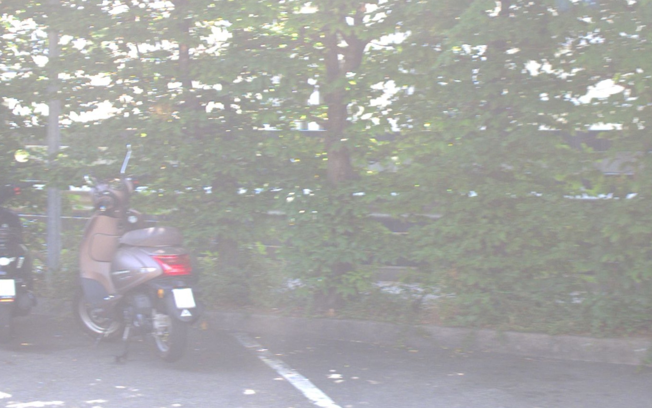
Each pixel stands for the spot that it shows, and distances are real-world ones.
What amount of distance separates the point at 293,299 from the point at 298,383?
243 cm

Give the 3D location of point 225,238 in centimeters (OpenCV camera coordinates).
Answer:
(-74, 25, 1204)

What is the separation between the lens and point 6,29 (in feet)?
43.7

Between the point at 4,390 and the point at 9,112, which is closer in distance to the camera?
the point at 4,390

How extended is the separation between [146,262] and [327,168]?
2.36m

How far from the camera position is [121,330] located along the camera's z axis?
37.3 ft

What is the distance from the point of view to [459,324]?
36.3 ft

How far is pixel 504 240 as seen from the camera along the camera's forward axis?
10.9 m

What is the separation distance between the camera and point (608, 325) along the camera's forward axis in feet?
34.4

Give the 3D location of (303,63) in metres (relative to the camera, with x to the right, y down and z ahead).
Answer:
(-0.16, -0.97, 11.34)

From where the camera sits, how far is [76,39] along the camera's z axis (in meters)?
12.5

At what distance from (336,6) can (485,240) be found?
1.85 meters

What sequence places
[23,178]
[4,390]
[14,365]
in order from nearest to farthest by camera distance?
[4,390]
[14,365]
[23,178]

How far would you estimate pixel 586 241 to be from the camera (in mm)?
10622

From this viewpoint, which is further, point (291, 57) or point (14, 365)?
point (291, 57)

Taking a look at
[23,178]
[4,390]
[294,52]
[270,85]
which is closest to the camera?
[4,390]

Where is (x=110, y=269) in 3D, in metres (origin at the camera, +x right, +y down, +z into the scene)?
(-1.47, 0.44, 11.12)

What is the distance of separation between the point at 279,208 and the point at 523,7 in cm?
230

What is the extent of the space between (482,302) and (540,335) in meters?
0.45

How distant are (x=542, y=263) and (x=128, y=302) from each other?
2.75 metres

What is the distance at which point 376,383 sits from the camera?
9.73 meters

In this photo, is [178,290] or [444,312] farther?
[444,312]

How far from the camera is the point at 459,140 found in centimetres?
1091
